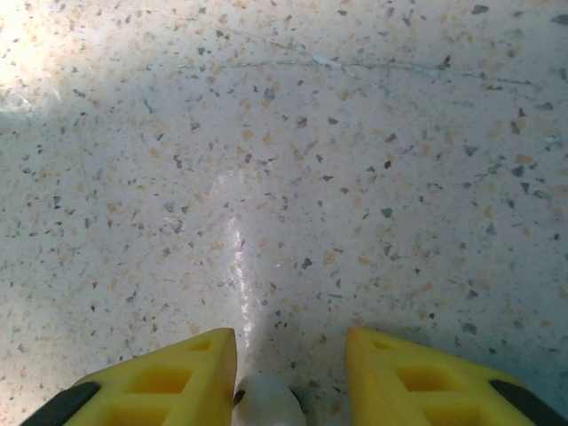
The nearer to the camera, of the spot at pixel (90, 101) and the spot at pixel (234, 97), is the spot at pixel (234, 97).
Seen from the camera, the spot at pixel (109, 402) lies at a depth of 58 millimeters.
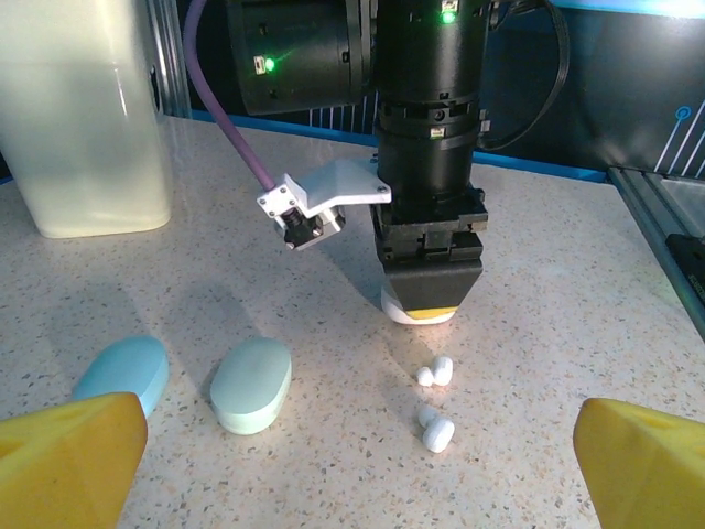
The nearer to the camera, of the spot at pixel (377, 407) and the spot at pixel (578, 84), is the spot at pixel (377, 407).
Seen from the camera, the spot at pixel (615, 45) lies at a depth of 556 millimeters.
